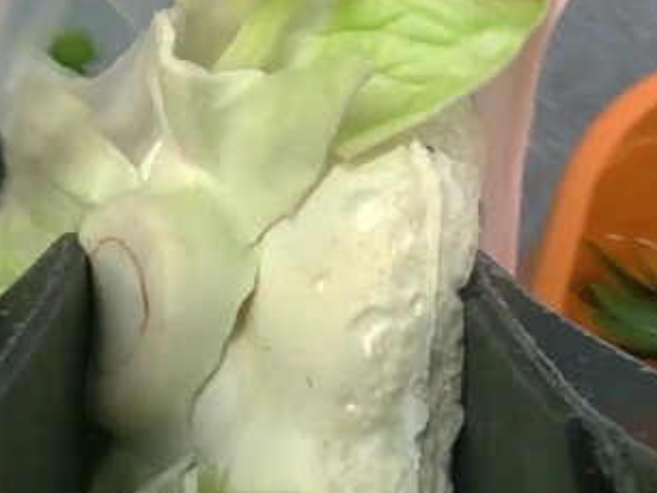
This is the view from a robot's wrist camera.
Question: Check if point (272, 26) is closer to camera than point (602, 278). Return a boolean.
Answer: True

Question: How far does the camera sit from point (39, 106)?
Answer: About 5.0 inches

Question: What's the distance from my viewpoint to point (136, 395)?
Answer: About 4.7 inches

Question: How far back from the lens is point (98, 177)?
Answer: About 5.1 inches

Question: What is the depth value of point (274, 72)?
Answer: About 4.9 inches

